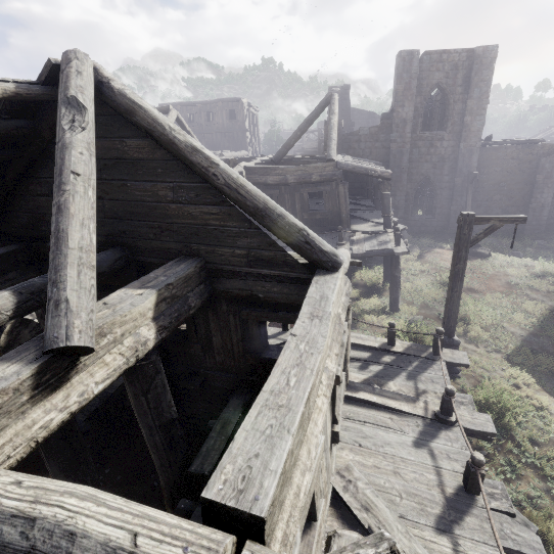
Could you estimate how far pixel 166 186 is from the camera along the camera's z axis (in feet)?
18.8

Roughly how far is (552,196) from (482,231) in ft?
68.7

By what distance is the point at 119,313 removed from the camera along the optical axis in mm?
4005

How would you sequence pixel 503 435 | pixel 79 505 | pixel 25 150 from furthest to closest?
pixel 503 435 > pixel 25 150 > pixel 79 505

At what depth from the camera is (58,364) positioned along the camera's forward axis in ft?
10.7

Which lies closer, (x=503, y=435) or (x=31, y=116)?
(x=31, y=116)

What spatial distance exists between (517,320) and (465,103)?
1635 cm

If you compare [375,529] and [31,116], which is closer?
[375,529]

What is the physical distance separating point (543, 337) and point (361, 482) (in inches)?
432

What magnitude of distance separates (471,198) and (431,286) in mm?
12185

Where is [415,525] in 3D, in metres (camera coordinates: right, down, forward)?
(1.96, 3.52, 4.60)

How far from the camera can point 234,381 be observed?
7.39 m

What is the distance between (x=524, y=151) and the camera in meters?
22.5

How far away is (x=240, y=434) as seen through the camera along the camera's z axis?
2305mm

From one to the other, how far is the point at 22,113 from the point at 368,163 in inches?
636

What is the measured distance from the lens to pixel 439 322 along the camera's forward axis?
13.4m

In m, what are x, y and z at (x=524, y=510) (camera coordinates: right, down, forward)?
(4.53, 4.27, 5.94)

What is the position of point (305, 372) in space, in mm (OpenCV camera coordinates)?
(264, 894, 3054)

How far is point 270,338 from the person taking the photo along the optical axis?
8988 millimetres

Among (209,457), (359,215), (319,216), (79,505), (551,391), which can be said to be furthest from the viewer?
(359,215)

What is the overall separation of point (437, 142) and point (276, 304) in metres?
22.9

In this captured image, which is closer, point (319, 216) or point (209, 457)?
point (209, 457)

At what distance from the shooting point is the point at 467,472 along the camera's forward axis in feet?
16.4
